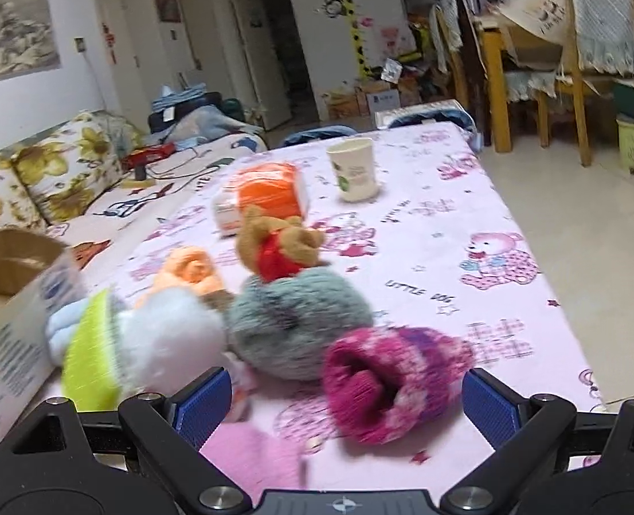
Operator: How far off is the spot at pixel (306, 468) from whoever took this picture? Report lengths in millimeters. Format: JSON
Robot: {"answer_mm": 220}
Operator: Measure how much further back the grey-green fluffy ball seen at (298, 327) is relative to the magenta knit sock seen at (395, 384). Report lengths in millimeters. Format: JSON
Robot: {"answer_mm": 47}
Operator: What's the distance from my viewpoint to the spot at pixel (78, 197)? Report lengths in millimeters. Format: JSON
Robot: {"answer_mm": 1411}
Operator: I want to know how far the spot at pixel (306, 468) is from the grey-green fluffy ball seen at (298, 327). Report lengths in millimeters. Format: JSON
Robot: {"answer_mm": 85}
